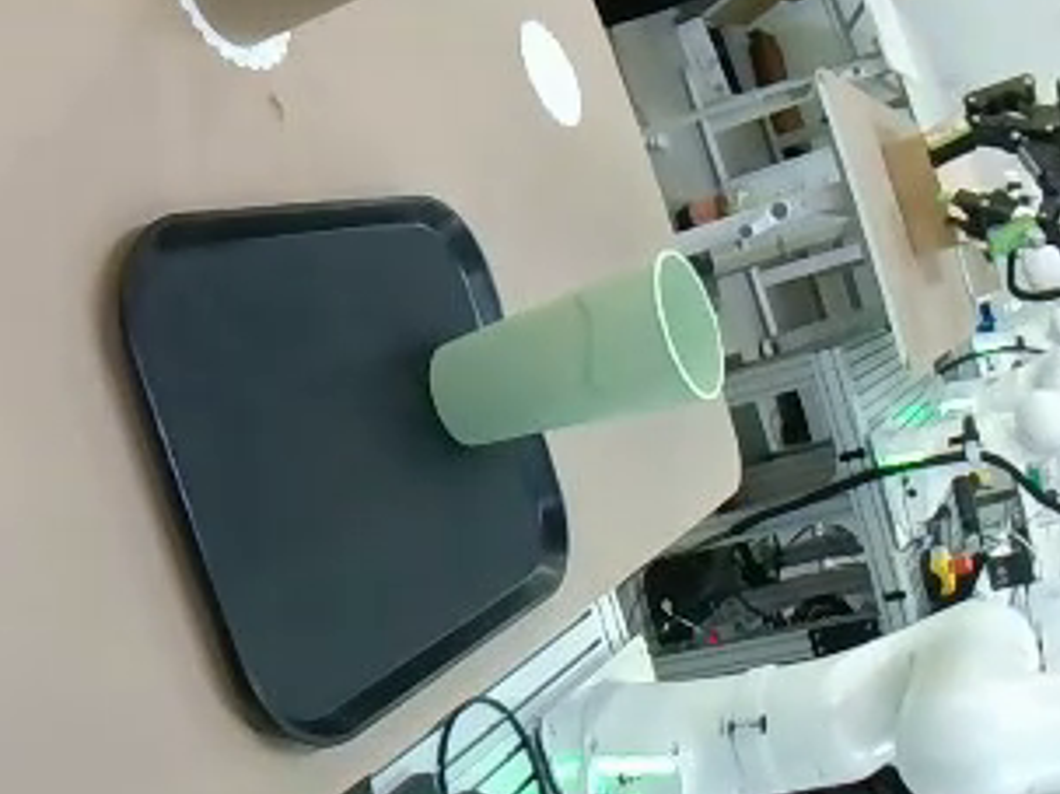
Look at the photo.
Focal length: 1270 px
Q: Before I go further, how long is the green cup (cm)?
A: ~17.3 cm
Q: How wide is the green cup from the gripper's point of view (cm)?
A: ~7.2 cm
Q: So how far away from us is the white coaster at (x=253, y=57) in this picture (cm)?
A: ~66.6 cm
